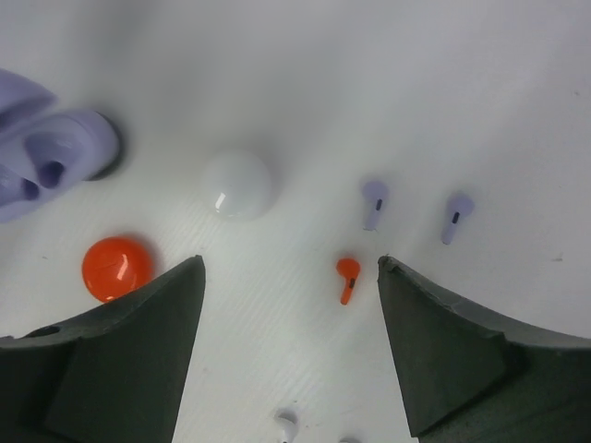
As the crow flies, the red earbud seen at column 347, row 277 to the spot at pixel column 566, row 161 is 16.1 cm.
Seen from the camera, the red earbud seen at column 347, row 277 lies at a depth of 24.1 cm.
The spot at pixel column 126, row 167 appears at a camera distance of 26.0 cm.
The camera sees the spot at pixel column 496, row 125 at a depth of 23.5 cm.
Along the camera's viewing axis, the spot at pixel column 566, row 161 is 23.2 cm out.
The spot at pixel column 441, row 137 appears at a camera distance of 23.9 cm.
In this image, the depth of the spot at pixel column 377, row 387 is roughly 25.5 cm.
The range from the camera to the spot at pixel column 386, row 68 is 23.9 cm.
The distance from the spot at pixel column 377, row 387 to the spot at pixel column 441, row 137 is 17.9 cm.
